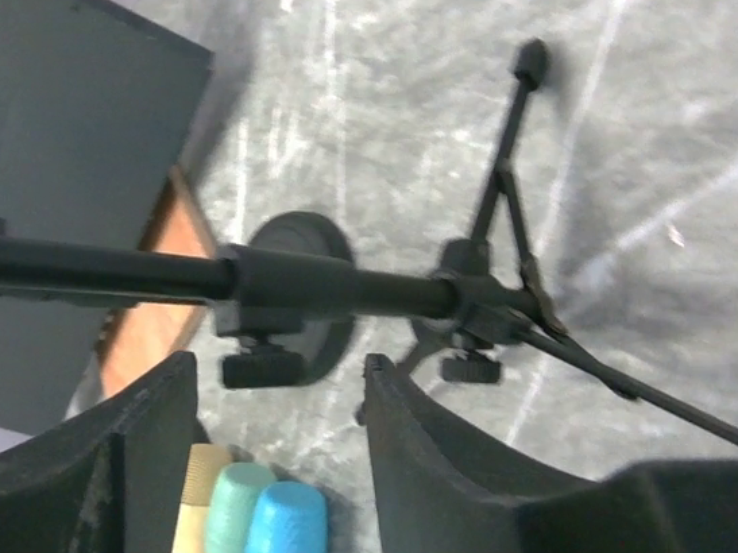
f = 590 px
1. What's the distance to pixel (x=497, y=292) from the camera position? I need it in centimetres. Number only.
20.9
2. camera to pixel (x=16, y=163) distance pls
I need it in centimetres. Number only.
42.0
3. In this picture, how far from the camera is pixel (x=124, y=502)? I need it in centimetres. Number only.
8.4
4. How far back is pixel (x=284, y=35) relative to pixel (x=250, y=486), as seen by the camera? I need it in centimetres. Number only.
7.1
5. Depth reading at pixel (x=246, y=38)? I need it in centimetres. Number only.
44.3
6. Now find how far pixel (x=16, y=163) is from pixel (x=497, y=292). I need it in centimetres. Number only.
38.9
